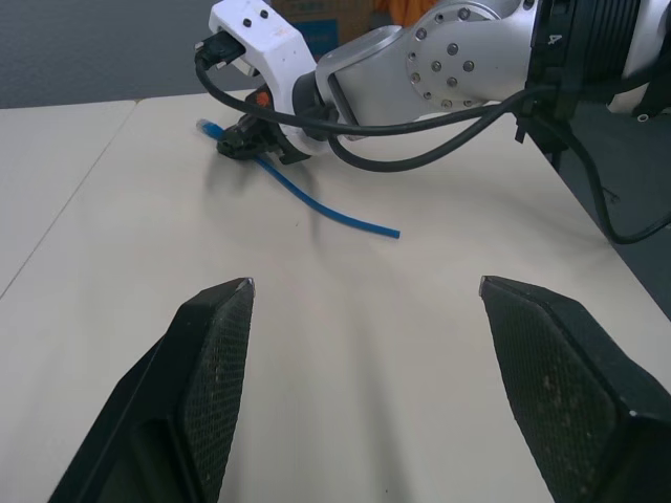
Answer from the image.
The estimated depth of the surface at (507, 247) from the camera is 279 mm.
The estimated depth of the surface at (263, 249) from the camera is 288 mm.
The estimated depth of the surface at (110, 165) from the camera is 389 mm.
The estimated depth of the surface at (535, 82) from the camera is 209 mm.
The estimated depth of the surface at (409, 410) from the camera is 200 mm.
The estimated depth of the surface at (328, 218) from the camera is 309 mm.
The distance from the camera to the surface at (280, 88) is 278 mm.
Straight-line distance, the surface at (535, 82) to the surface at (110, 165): 363 mm.
